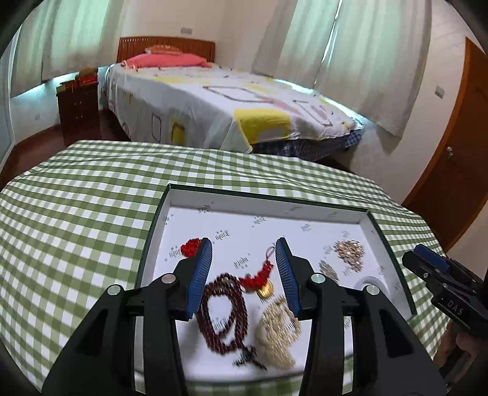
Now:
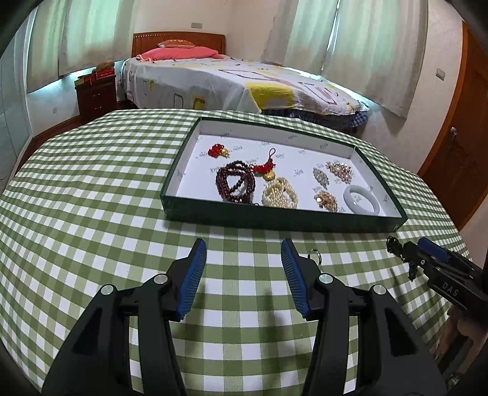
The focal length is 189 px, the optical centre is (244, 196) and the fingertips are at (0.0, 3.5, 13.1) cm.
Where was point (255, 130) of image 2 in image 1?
[246, 202]
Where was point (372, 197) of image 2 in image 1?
[383, 286]
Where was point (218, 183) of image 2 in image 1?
[201, 321]
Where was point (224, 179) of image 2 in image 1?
[207, 313]
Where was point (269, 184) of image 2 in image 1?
[265, 309]
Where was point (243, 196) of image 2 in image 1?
[233, 341]
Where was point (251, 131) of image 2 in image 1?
[240, 203]
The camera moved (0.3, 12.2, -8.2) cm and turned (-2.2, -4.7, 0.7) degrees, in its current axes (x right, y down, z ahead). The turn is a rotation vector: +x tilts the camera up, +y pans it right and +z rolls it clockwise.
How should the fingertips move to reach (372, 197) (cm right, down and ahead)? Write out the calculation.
Same point in image 1: (383, 286)
Lens distortion: too large to triangulate
Depth ≈ 26.6 cm
Right of the camera ≈ 21.7 cm
Down from the camera ≈ 0.1 cm
Offset = (right, down, depth) - fingertips = (21.7, 0.1, 26.6) - (0.0, 3.5, 13.1) = (21.7, -3.4, 13.5) cm
Between the fingers? no
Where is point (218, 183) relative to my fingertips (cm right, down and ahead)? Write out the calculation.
Same point in image 1: (201, 321)
Lens distortion: too large to triangulate
Depth ≈ 22.9 cm
Right of the camera = (x - centre x) * depth / focal length = (218 - 244) * 22.9 / 189 = -3.2 cm
Down from the camera = (y - centre y) * depth / focal length = (183 - 196) * 22.9 / 189 = -1.6 cm
Offset = (right, down, depth) - fingertips = (-3.2, -1.6, 22.9) - (0.0, 3.5, 13.1) = (-3.2, -5.1, 9.8) cm
Between the fingers? no
